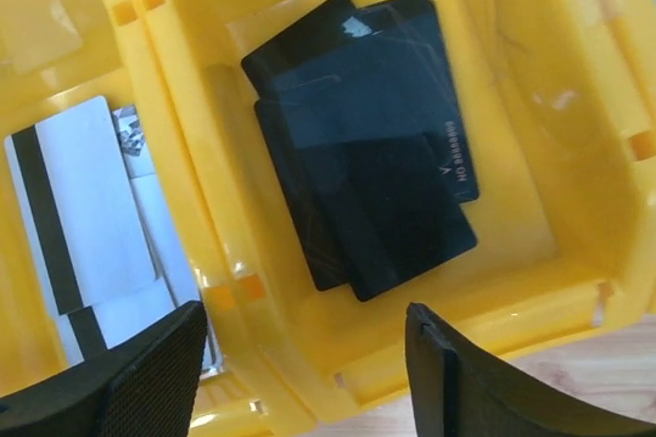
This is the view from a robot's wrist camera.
- the yellow three-compartment tray at (352, 367) horizontal side vs hand: right
